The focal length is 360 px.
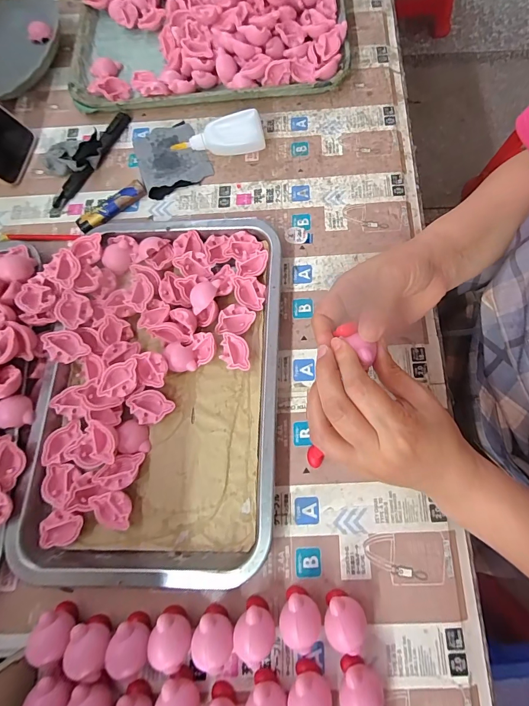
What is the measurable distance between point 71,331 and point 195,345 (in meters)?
0.11

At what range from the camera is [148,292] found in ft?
1.22

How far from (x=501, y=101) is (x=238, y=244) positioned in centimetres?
136.0

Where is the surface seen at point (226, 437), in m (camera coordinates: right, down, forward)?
(-0.027, 0.070, 0.346)

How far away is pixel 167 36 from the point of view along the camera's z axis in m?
0.42

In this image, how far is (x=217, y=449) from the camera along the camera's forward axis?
13.62 inches

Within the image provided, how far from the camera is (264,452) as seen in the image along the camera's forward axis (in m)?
0.32

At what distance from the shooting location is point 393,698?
0.29 meters

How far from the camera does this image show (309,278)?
1.177ft

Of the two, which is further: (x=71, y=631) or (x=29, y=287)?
(x=29, y=287)

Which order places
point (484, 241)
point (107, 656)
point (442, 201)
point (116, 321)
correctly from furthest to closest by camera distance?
point (442, 201) > point (116, 321) > point (107, 656) > point (484, 241)

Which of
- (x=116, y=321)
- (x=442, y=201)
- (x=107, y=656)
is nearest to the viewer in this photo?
(x=107, y=656)

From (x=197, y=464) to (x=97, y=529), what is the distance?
9.3 cm

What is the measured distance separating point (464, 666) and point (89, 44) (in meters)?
0.74

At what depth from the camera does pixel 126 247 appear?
385 mm

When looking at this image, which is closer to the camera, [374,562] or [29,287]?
[374,562]

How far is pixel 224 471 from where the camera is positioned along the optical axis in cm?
34.1

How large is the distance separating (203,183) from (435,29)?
1.44 metres

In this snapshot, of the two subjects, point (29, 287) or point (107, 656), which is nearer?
point (107, 656)

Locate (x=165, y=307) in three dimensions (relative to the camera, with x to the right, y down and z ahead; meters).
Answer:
(-0.088, -0.049, 0.364)

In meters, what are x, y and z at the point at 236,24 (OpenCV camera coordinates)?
(-0.031, -0.381, 0.378)

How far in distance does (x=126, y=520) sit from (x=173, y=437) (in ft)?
0.22

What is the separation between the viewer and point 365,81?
1.255 ft
